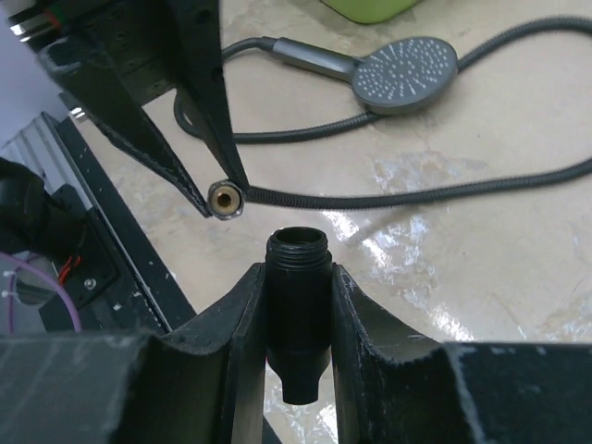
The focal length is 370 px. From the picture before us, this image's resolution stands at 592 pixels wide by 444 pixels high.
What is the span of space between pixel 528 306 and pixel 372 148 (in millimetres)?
227

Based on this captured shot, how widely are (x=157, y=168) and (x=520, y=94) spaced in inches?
15.36

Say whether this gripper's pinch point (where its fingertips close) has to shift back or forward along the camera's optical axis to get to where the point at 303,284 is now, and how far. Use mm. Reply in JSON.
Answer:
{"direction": "back", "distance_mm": 29}

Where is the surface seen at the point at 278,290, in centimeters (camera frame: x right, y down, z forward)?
(-0.8, 2.1, 12.2)

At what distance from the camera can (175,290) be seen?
16.94 inches

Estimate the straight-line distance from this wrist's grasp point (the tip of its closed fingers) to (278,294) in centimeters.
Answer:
2.9

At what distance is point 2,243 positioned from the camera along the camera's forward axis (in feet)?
1.27

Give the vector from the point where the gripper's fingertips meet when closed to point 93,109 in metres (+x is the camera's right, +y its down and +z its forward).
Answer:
(-0.086, -0.067, 0.001)

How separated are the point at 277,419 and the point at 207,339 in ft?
1.03

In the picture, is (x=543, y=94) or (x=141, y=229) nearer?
(x=543, y=94)

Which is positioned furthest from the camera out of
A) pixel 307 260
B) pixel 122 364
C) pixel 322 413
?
pixel 322 413

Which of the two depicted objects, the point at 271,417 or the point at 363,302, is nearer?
the point at 363,302

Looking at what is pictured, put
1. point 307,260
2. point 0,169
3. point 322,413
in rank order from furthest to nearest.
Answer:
point 0,169 → point 322,413 → point 307,260

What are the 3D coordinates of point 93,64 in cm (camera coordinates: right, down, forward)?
(-7.8, -6.1, 13.4)

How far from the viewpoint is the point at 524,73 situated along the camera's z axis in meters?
0.40

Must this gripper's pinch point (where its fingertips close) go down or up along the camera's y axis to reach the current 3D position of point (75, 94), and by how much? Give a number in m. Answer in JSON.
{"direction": "up", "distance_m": 0.070}

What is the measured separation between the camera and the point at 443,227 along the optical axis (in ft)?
1.20

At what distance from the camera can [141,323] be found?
0.42m

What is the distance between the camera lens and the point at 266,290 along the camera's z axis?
0.12 meters

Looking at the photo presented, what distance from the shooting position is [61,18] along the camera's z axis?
0.13 meters

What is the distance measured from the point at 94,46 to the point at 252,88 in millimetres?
410

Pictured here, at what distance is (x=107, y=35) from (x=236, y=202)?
105 mm

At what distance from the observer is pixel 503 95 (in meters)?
0.40

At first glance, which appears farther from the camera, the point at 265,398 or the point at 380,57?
the point at 380,57

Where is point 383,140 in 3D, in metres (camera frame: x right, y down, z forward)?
(0.093, -0.102, 0.423)

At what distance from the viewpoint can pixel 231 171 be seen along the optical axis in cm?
21.5

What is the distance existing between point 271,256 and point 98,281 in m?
0.42
